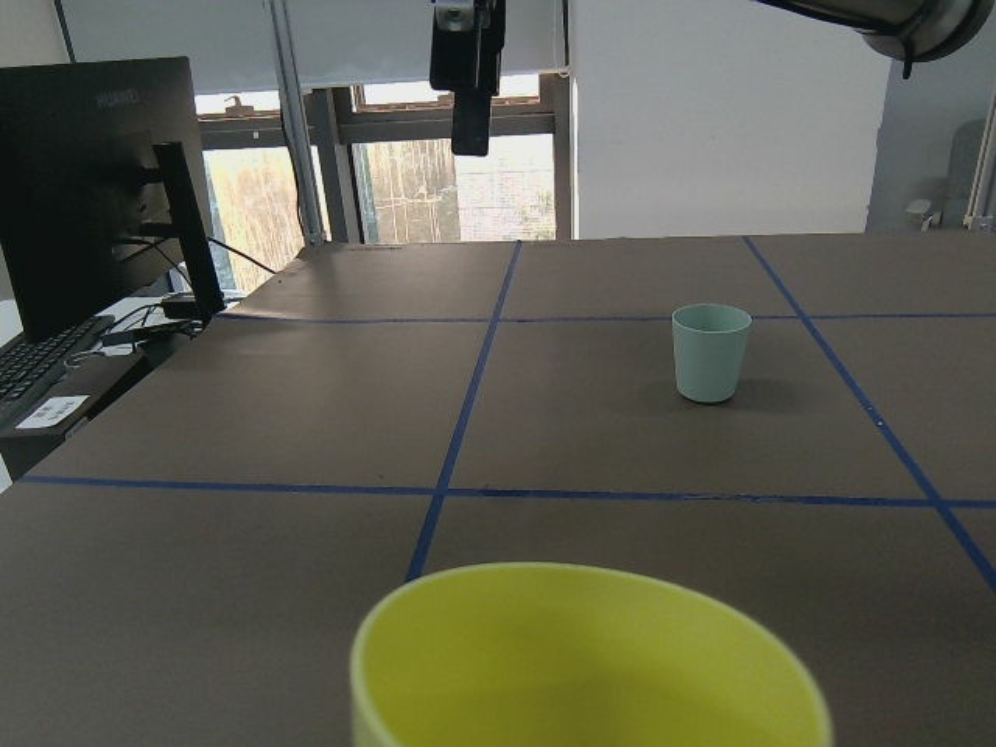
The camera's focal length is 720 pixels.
**Check this for me: is the green cup at pixel (710,330) narrower than 20 cm? Reply YES or NO.**
YES

**How far should the green cup at pixel (710,330) move left/right, up/down and forward/back, in the camera's frame, to reach where the yellow cup at pixel (503,654) is? Report lengths in centimeters.**
left 22.1 cm; down 10.6 cm; back 60.4 cm

